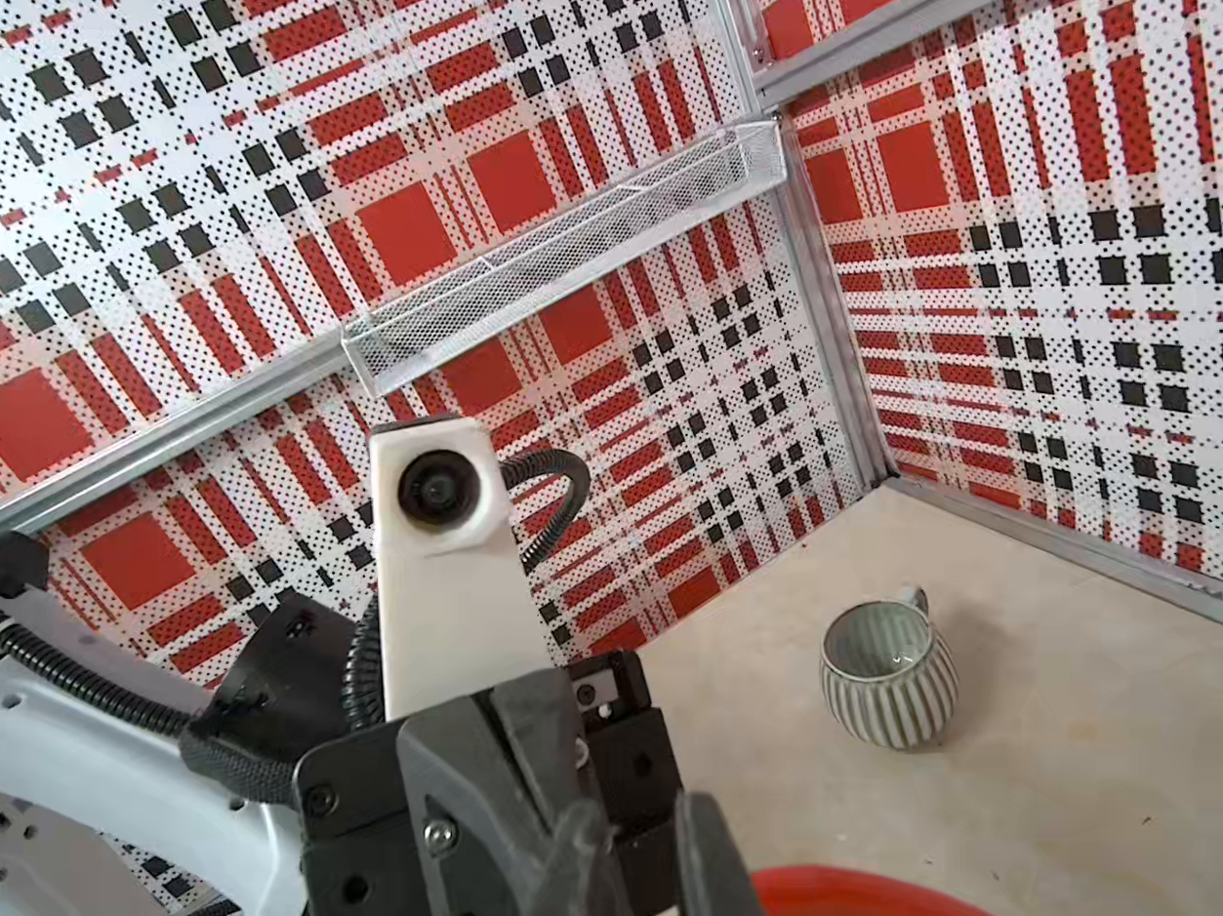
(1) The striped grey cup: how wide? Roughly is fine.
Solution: 0.10 metres
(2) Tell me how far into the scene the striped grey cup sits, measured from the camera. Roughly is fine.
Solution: 0.48 metres
